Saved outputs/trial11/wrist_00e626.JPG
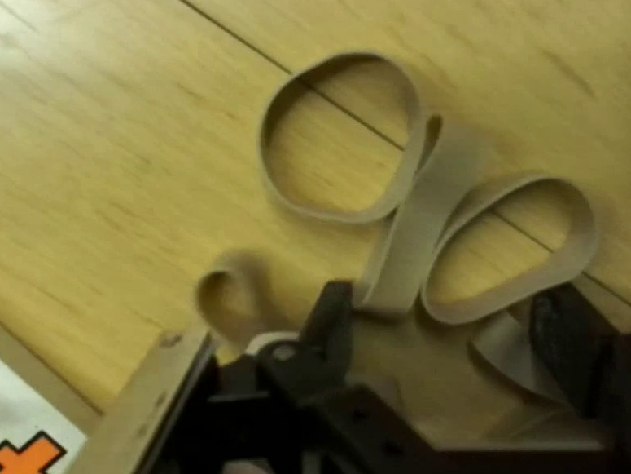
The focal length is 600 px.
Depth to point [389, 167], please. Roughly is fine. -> 154 millimetres
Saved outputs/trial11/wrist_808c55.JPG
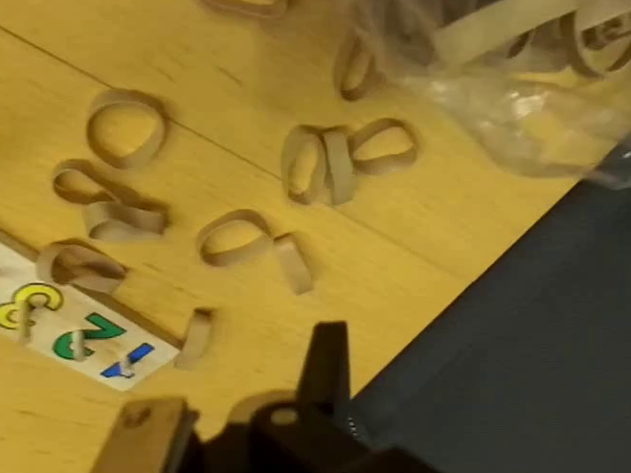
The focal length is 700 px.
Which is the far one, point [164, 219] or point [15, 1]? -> point [164, 219]
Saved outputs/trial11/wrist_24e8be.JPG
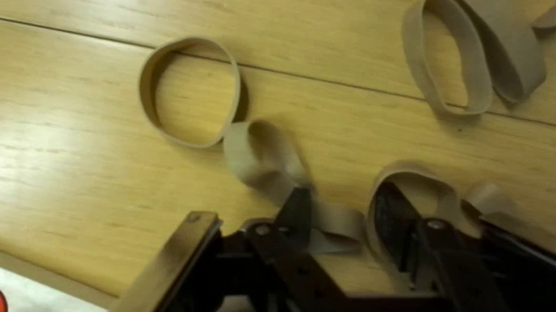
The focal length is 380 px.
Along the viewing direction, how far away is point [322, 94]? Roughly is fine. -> 164 millimetres
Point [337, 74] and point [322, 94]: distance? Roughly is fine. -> 11 millimetres
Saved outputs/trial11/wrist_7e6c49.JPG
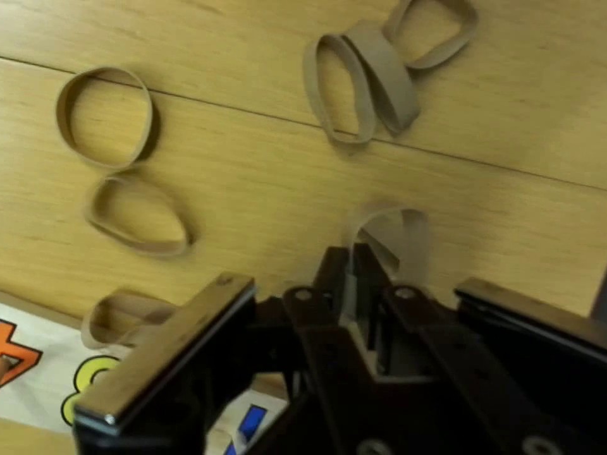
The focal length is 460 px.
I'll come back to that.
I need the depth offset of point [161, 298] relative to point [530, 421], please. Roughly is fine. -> 148 millimetres
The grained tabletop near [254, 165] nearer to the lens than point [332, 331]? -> no
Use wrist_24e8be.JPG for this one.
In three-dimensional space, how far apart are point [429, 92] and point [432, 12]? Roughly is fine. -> 34 millimetres
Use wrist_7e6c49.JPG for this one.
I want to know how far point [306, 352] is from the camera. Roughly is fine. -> 95 millimetres
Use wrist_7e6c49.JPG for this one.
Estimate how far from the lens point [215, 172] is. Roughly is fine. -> 217 millimetres
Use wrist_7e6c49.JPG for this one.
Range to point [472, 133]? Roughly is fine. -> 253 millimetres
